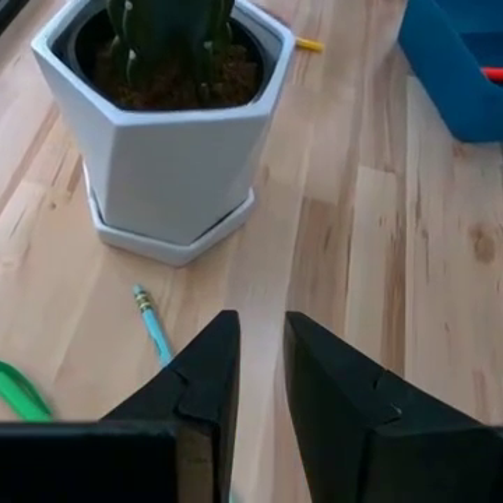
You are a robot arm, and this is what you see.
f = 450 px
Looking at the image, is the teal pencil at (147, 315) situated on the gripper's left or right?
left
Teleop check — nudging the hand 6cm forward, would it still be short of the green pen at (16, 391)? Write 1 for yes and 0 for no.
1
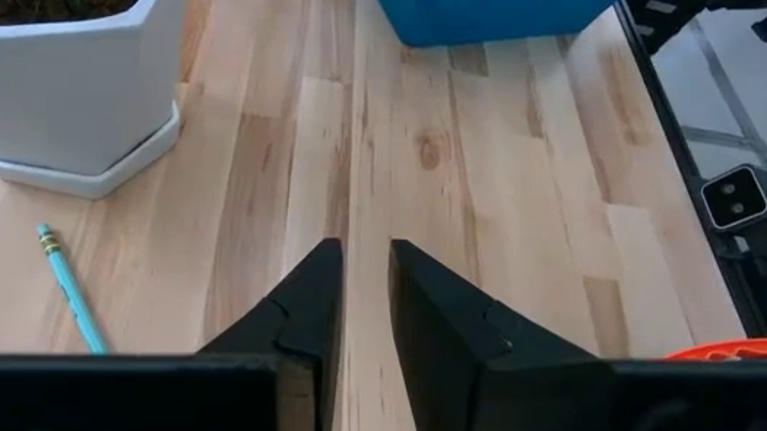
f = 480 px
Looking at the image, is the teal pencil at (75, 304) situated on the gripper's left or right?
left
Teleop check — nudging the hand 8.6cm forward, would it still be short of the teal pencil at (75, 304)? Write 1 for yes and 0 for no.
1
